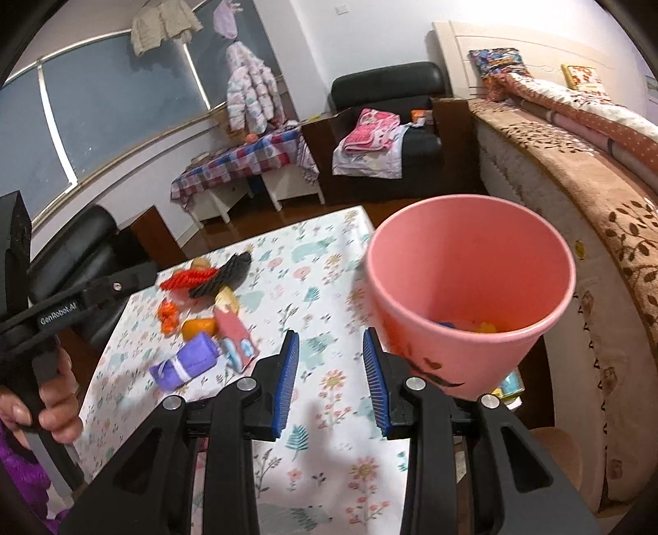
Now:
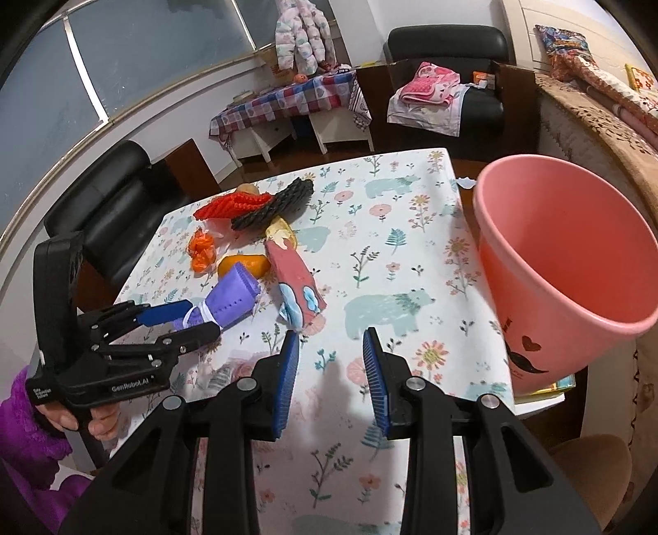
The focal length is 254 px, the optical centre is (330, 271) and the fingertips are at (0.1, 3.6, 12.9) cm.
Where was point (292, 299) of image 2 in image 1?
[233, 350]
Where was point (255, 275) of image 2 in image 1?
[210, 334]
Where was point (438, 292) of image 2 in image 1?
[340, 333]
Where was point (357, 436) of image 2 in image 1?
[283, 442]
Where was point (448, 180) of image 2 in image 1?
[358, 237]
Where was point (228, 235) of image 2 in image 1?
[188, 302]
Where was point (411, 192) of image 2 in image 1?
[327, 253]
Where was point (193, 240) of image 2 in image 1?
[161, 308]
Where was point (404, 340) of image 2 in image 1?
[314, 371]
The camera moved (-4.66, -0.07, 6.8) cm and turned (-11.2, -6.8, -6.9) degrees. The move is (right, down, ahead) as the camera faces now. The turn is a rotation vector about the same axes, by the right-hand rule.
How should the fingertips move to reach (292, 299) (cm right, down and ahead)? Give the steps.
Match in image 1: (233, 350)
Lens distortion: too large to triangulate
Depth ~ 18.8 cm
Right of the camera = (x - centre x) * depth / focal length = (292 - 330) * 18.8 / 254 = -2.8 cm
Down from the camera = (y - centre y) * depth / focal length = (299 - 271) * 18.8 / 254 = 2.1 cm
From the fingertips = (right, down, depth) - fingertips = (-2.8, 2.1, 18.8) - (0.1, 3.6, 12.9) = (-2.9, -1.5, 5.9) cm
If I closed now, would that point be between the fingertips? no
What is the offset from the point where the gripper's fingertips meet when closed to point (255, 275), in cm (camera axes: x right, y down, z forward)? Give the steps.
Match in image 1: (210, 334)
Lens distortion: too large to triangulate
Depth ~ 24.0 cm
Right of the camera ~ -7.3 cm
Down from the camera ~ 0.4 cm
From the fingertips = (right, down, depth) - fingertips = (-7.3, 0.4, 24.0) - (0.1, 3.6, 12.9) = (-7.4, -3.2, 11.1) cm
If I closed now, would that point be between the fingertips? no
